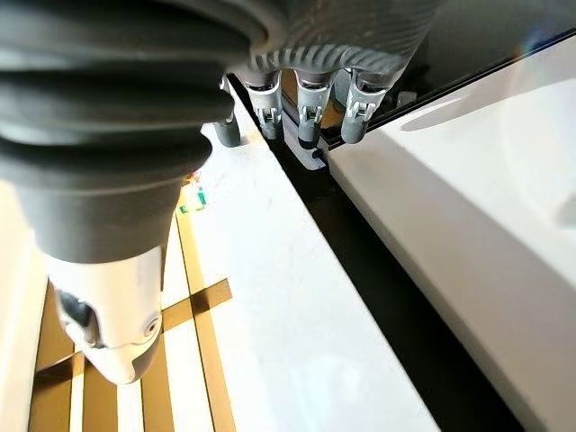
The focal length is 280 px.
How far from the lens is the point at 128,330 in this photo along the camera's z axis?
77mm

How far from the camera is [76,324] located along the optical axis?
71 mm

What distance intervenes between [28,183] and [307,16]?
0.065m

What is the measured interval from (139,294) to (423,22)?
0.100m

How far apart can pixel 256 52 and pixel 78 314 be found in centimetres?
7.5

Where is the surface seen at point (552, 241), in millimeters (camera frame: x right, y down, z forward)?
(184, 8, 188)

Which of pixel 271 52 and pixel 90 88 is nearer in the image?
pixel 90 88

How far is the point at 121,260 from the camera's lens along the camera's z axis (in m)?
0.066

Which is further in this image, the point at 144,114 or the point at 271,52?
the point at 271,52

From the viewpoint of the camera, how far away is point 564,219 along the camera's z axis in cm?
19.3

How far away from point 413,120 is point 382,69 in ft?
0.668

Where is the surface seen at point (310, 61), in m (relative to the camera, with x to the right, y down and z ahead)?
(0.010, -0.046, 0.079)

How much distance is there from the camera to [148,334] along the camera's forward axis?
8.2cm

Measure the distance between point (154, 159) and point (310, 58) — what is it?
0.169 feet

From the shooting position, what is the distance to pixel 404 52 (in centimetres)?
8.0

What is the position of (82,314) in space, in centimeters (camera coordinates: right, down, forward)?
(-4.7, 2.1, 7.0)

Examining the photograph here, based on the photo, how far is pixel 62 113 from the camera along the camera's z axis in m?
0.045

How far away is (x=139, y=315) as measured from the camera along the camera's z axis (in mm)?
76

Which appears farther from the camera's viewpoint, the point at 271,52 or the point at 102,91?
the point at 271,52

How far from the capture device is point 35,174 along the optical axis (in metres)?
0.049

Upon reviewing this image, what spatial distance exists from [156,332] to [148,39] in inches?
2.91
